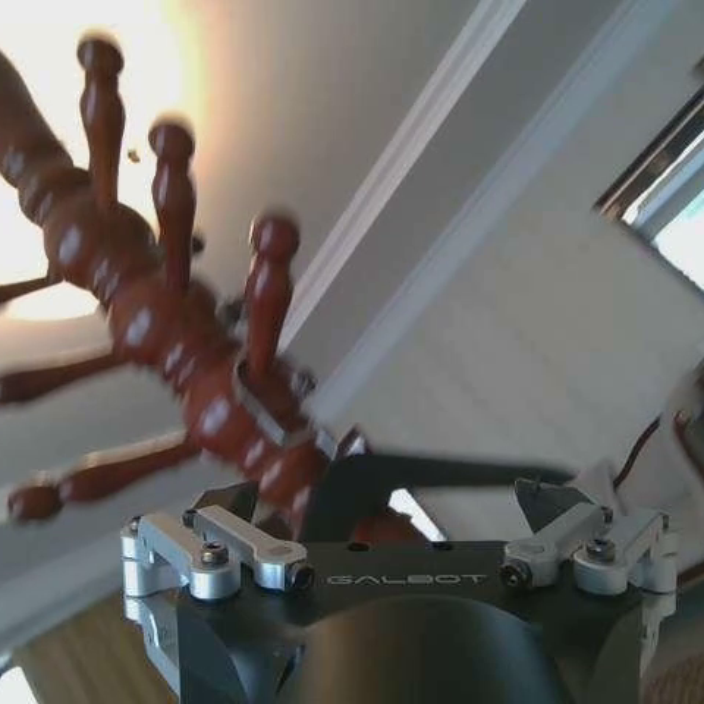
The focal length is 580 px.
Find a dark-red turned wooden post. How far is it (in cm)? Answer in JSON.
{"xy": [170, 138], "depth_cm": 34.3}
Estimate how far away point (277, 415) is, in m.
0.39
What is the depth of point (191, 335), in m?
0.41
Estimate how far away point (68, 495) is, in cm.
35.0
